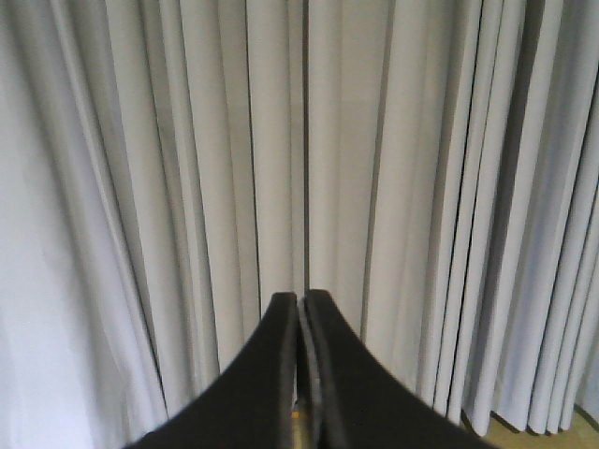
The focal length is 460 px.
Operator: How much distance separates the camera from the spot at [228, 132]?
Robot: about 90.3 cm
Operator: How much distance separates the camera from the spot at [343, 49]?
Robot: about 88.2 cm
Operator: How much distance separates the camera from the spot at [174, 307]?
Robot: about 106.2 cm
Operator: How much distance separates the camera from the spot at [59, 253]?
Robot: about 87.4 cm
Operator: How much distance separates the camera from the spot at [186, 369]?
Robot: about 115.8 cm
